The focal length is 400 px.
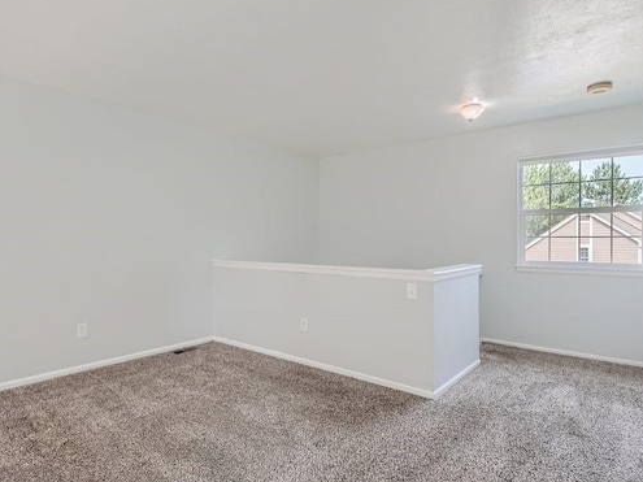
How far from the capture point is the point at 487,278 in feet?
15.1

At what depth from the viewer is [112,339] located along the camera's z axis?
3.54 m

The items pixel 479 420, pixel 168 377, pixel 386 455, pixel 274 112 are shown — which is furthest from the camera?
pixel 274 112

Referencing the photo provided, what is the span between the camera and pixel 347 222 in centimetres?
573

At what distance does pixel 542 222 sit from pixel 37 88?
192 inches

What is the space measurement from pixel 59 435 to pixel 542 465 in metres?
2.64

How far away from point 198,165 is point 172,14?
2.26m

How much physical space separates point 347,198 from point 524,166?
219 cm

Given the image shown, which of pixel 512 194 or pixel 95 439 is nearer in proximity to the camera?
pixel 95 439

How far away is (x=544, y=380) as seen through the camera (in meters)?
3.43

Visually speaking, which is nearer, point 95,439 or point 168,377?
point 95,439

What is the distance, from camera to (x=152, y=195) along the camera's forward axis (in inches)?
152

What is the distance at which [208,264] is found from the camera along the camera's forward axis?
14.4 feet

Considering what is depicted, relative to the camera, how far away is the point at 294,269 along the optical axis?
3.75 m

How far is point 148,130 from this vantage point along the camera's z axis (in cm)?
382

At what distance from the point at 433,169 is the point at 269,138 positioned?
2.02 meters

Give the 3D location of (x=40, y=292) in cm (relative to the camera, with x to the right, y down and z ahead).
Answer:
(-226, 42, 307)

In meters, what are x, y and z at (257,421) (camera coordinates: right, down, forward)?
(-0.40, 1.13, 2.51)

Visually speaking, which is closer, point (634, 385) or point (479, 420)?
point (479, 420)

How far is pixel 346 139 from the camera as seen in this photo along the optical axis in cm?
497

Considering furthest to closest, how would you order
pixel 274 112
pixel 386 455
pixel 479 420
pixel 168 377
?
pixel 274 112, pixel 168 377, pixel 479 420, pixel 386 455

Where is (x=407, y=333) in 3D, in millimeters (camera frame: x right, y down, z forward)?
(631, 688, 3081)

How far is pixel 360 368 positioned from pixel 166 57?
108 inches
